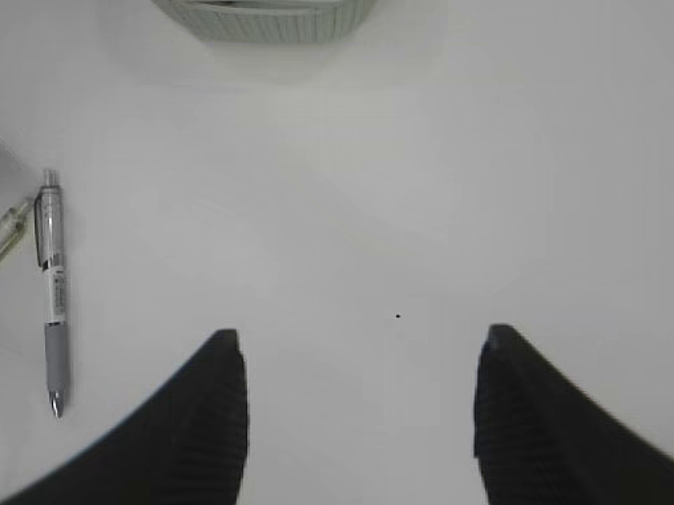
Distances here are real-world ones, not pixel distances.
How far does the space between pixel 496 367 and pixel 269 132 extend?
0.34 m

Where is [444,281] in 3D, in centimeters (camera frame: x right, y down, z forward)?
(6.9, 1.8, 41.5)

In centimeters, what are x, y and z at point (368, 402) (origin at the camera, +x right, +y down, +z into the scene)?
(2.0, 9.2, 41.2)

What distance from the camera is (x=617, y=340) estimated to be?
41.1 centimetres

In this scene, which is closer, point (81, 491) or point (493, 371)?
point (81, 491)

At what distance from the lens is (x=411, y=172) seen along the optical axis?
419mm

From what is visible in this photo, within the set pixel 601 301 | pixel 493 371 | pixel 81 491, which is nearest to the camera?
pixel 81 491

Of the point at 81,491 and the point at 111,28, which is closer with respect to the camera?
the point at 81,491

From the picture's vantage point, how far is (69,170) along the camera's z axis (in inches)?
16.71

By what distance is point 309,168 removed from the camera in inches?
16.57

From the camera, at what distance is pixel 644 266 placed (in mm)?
413

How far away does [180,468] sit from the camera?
0.08 meters

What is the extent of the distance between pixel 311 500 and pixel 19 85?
12.65 inches

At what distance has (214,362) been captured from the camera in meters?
0.10

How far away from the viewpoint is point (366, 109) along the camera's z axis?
423mm

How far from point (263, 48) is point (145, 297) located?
0.18m

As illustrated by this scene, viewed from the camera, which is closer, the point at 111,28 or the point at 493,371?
the point at 493,371

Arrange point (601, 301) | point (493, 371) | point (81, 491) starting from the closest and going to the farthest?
point (81, 491) → point (493, 371) → point (601, 301)

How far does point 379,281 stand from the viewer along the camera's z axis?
416mm

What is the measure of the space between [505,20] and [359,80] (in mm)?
106

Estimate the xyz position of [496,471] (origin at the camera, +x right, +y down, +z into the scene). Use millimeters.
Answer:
(26, 35, 107)

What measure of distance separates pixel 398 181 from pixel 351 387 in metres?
0.13

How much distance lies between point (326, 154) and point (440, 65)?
0.317 ft
